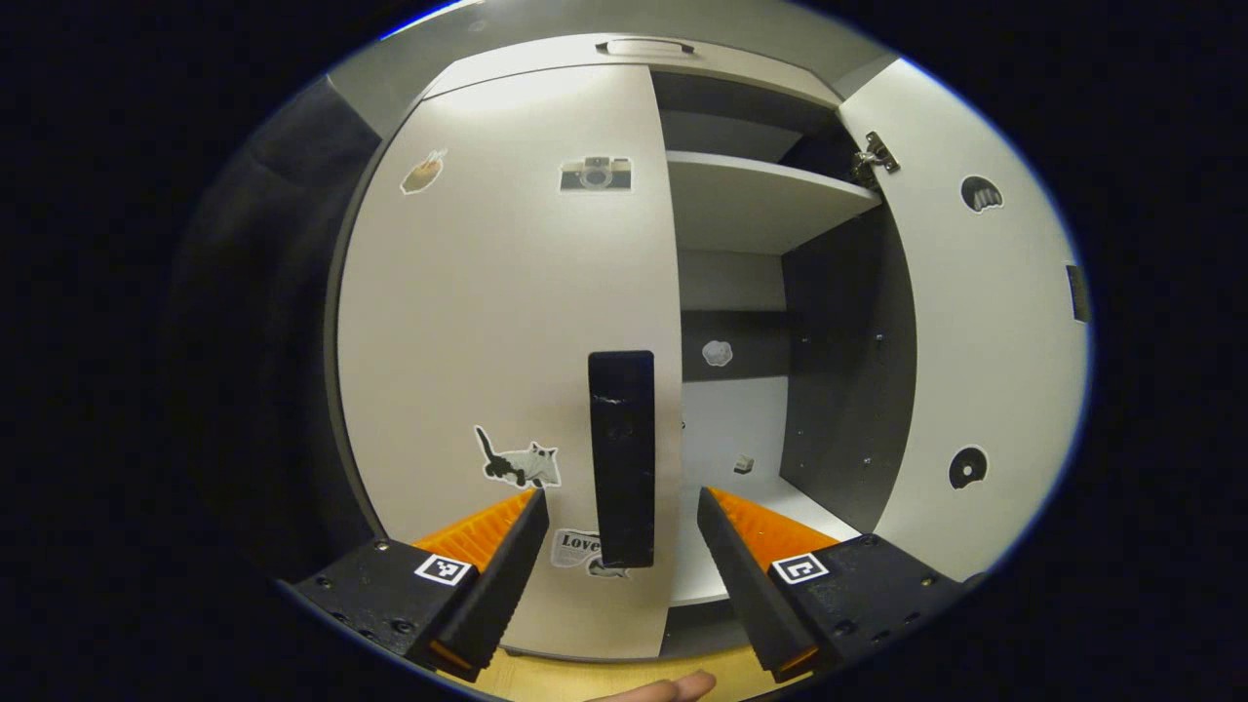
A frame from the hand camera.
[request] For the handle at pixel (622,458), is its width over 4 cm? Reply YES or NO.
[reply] NO
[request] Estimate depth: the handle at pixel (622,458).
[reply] 131 mm
